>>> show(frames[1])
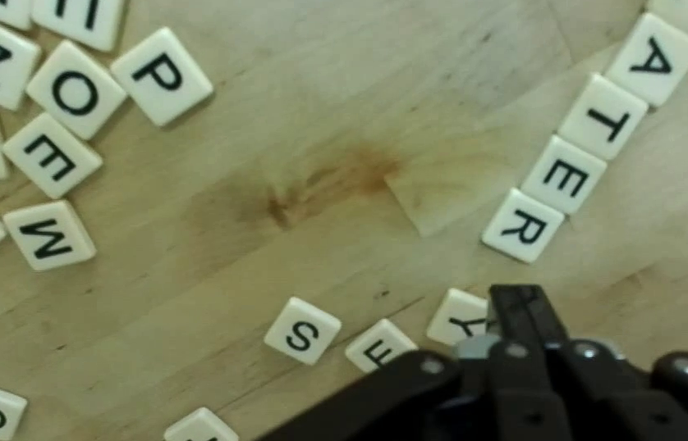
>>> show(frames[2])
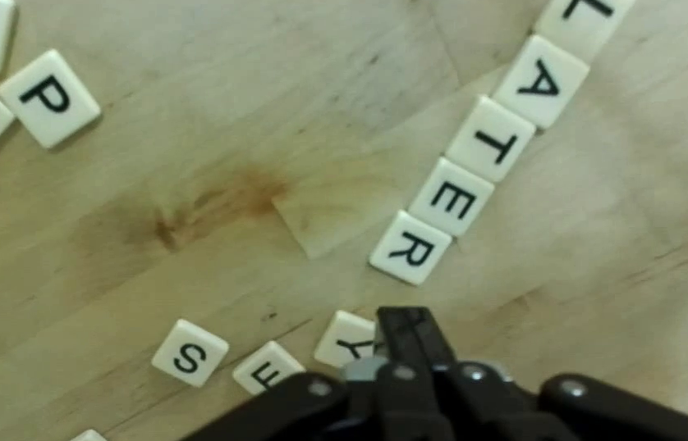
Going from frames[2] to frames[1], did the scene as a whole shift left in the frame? no
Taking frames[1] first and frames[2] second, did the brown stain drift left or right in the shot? left
